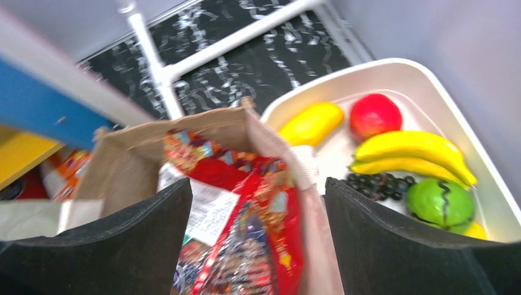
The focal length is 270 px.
Which border of the image, left or right, is farther from the bag @ x=120, y=178? right
Tapping the bag @ x=120, y=178 on its left edge sends it which way, toward the centre or away from the centre of the image? toward the centre
Would it be wrong to say the gripper is to the right of the green melon in the wrist camera image? yes
Which half of the photo should I crop off to keep the part of the white tray @ x=395, y=77, right or left? left
